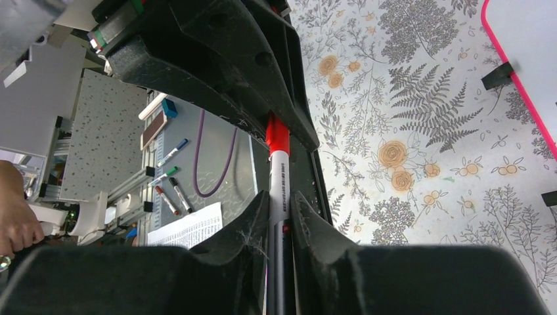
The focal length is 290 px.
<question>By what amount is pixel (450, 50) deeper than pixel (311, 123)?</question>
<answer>about 19.4 centimeters</answer>
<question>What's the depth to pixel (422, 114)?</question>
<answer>about 38.9 centimeters</answer>
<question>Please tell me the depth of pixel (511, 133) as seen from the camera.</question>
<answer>about 32.2 centimeters</answer>
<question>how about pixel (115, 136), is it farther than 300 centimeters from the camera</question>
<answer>no</answer>
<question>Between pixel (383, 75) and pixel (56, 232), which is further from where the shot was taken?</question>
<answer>pixel (56, 232)</answer>
